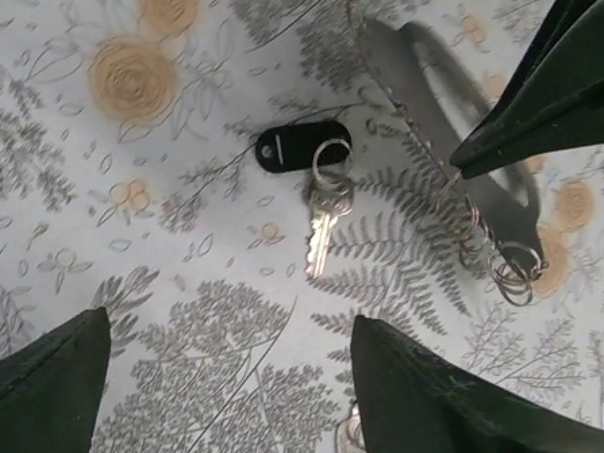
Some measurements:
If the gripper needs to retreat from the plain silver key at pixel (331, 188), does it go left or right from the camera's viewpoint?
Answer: Left.
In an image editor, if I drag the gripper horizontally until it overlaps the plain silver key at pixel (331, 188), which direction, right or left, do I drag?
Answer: Right.
